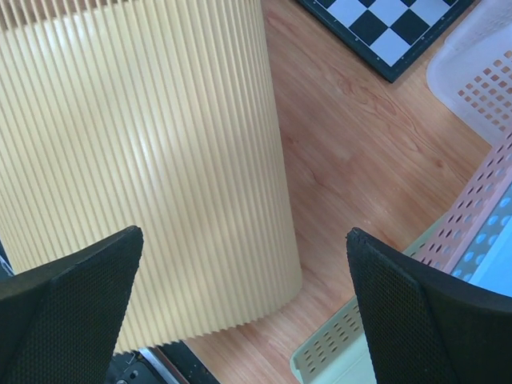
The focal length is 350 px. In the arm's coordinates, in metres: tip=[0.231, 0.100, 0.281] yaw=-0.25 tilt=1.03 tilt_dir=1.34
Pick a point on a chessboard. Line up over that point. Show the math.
Chessboard: pixel (388, 30)
Spot straight below the gripper: (250, 238)
Gap right in the image ≈ 0.160 m
Gap up in the image ≈ 0.255 m
Image right, in the arm's axes = (cos(yaw), sin(yaw)) = (cos(-0.25), sin(-0.25)) = (0.969, -0.247)
Image up, in the arm's axes = (-sin(yaw), cos(yaw)) = (0.247, 0.969)
Move = gap right × image right + gap up × image up = 0.160 × (0.969, -0.247) + 0.255 × (0.247, 0.969) = (0.218, 0.208) m
Goal = tip + move = (0.231, 0.100) + (0.218, 0.208) = (0.449, 0.308) m
Distance to move = √(0.218² + 0.208²) = 0.301 m
Lined up before the move (within 0.02 m)? 0.301 ≥ 0.02, so no
